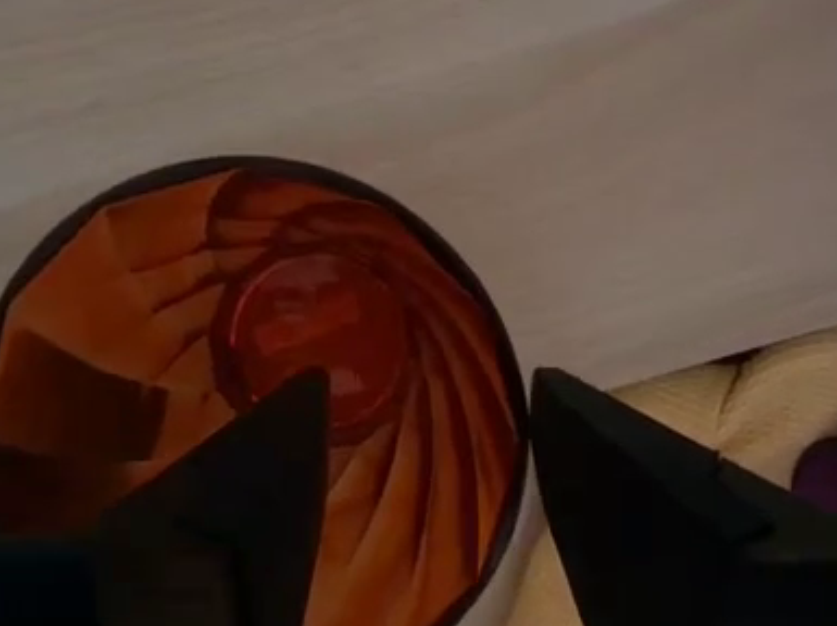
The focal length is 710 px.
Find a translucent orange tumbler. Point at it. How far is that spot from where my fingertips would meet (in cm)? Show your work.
Where the fingertips would meet: at (444, 408), depth ~ 11.0 cm
Translucent orange tumbler: at (179, 322), depth ~ 12.5 cm
Forward = object depth - fingertip depth = 12.5 - 11.0 = 1.5 cm
Right of the fingertips ~ -4.5 cm
Down from the fingertips ~ -1.2 cm
Distance = sqrt(forward**2 + right**2 + down**2) = sqrt(1.5**2 + (-4.5)**2 + (-1.2)**2) = 4.9 cm
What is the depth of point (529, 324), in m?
0.23
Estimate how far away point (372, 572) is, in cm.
11.9
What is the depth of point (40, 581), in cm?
3.4
